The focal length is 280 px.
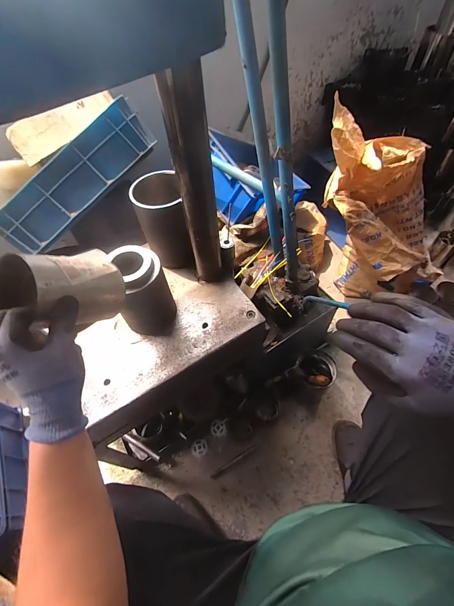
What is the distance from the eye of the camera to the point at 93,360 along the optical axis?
0.581 m

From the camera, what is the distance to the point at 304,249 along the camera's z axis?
1139mm

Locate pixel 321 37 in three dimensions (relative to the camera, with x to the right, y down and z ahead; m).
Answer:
(0.361, -1.010, 1.080)

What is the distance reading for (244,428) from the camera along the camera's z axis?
2.880 feet

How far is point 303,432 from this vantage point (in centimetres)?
88.3

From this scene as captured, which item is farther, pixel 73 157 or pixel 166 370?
pixel 73 157

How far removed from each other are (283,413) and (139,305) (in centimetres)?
59.4

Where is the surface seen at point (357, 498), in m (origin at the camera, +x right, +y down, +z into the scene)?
(0.248, 0.372, 0.540)

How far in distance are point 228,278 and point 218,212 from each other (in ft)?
0.950

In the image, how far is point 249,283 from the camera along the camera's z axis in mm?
762

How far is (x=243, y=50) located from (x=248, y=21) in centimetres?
3.4

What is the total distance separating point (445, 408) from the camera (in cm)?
28.5

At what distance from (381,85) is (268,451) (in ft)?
4.805

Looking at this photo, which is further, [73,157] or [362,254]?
[362,254]

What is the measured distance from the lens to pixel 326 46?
112.2 cm

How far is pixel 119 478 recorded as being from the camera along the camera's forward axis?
2.744 ft

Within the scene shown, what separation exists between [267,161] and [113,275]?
38.5 cm

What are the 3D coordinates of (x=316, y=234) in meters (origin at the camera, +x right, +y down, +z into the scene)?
(0.360, -0.273, 1.141)

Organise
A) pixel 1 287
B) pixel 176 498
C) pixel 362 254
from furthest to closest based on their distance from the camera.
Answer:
1. pixel 362 254
2. pixel 176 498
3. pixel 1 287

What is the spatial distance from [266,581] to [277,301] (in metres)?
0.528

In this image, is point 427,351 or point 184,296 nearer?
point 427,351

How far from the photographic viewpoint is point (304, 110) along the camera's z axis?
1263mm

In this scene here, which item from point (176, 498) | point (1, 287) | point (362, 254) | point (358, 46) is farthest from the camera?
point (358, 46)
